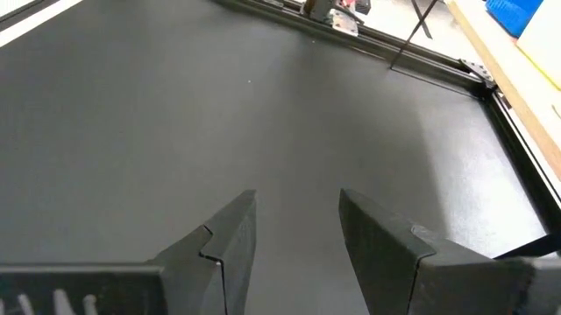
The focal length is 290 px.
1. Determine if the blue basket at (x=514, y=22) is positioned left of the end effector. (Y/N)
N
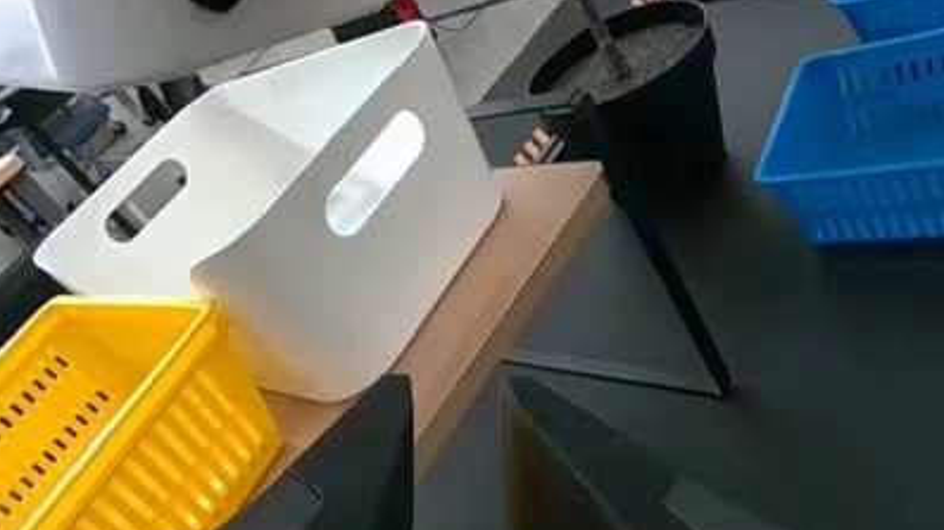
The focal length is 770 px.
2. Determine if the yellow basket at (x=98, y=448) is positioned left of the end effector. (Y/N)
Y
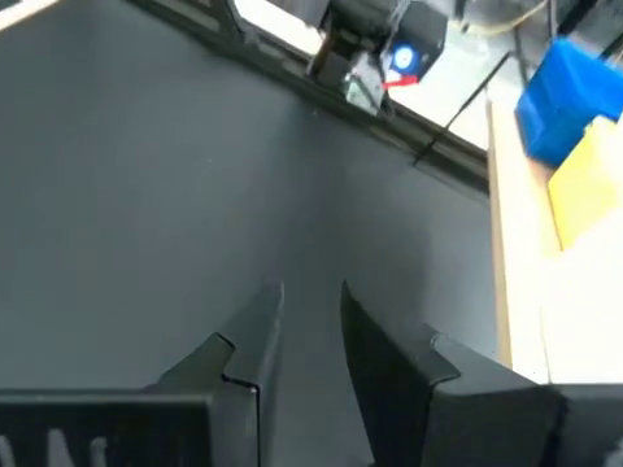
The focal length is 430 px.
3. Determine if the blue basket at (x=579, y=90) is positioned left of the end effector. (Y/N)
N
